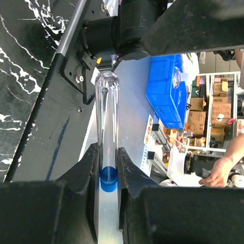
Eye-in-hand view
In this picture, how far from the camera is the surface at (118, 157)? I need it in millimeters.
It's about 119 millimeters away.
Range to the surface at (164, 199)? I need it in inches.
It's 1.6 inches away.
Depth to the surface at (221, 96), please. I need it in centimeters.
About 375.1 centimeters from the camera.
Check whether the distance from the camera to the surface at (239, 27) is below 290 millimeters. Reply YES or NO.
YES
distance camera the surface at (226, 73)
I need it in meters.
The depth is 3.824 meters.
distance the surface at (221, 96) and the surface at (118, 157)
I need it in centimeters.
Best guess: 410.6 centimeters.
